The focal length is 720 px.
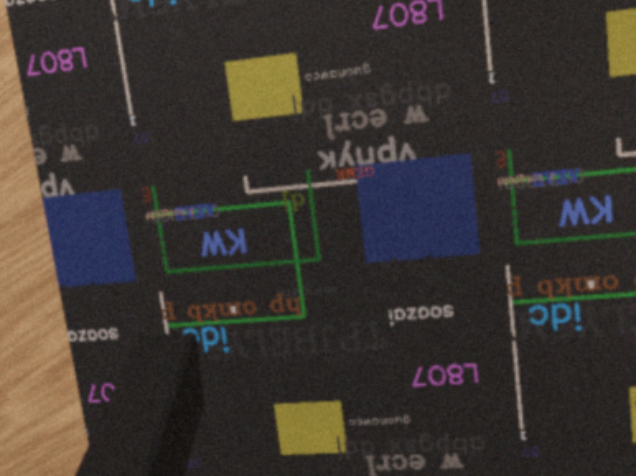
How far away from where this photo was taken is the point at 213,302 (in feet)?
0.619

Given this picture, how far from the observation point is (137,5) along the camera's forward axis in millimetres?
174

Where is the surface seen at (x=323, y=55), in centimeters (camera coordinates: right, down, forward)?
(0.1, -4.3, 16.9)

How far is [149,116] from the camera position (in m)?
0.180

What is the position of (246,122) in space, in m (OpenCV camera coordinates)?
(-0.018, -0.028, 0.176)

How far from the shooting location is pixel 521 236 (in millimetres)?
170

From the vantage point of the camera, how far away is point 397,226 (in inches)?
6.90

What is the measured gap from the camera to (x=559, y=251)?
169mm

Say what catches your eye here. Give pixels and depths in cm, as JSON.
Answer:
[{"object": "book", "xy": [371, 234], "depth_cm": 17.7}]

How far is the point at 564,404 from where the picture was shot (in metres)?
0.178

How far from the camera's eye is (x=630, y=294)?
6.64 inches
